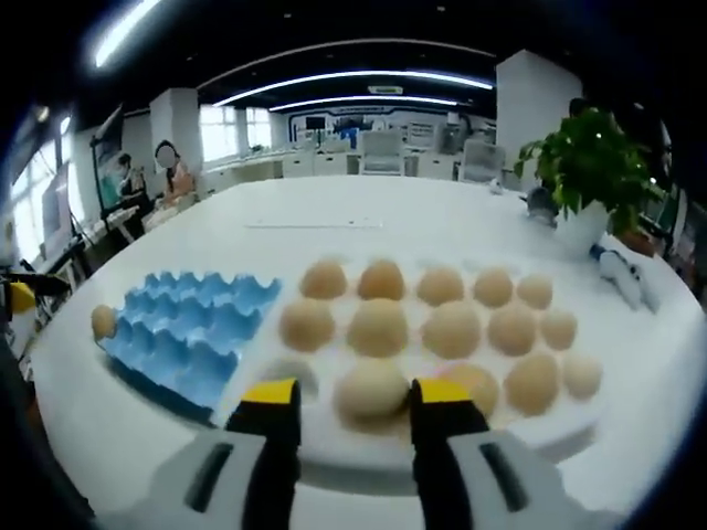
Operator: Okay, how far behind the spot at pixel (384, 165) does the spot at pixel (320, 104) sit? [meters] A rough figure will do.
Robot: 3.1 m.
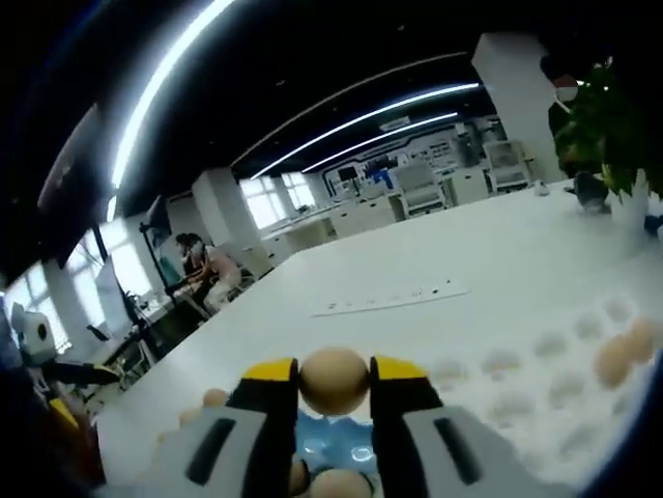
Operator: Okay, how far behind the spot at pixel (242, 295) does the spot at pixel (270, 175) sit? [meters] A rough figure will do.
Robot: 4.8 m.
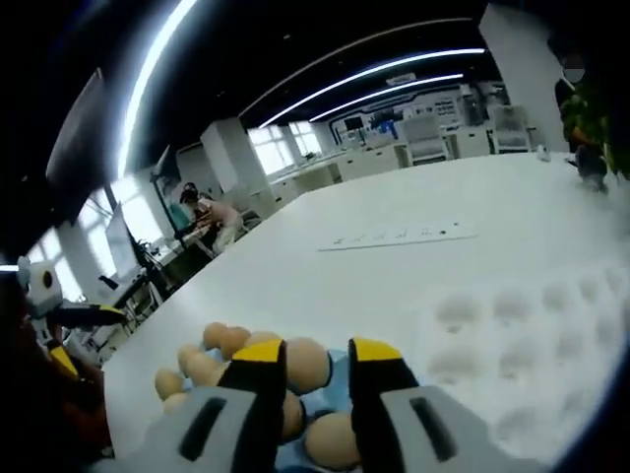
Operator: Okay, how far behind the spot at pixel (209, 166) does the spot at pixel (408, 94) sit? [meters] A rough figure will do.
Robot: 0.7 m.
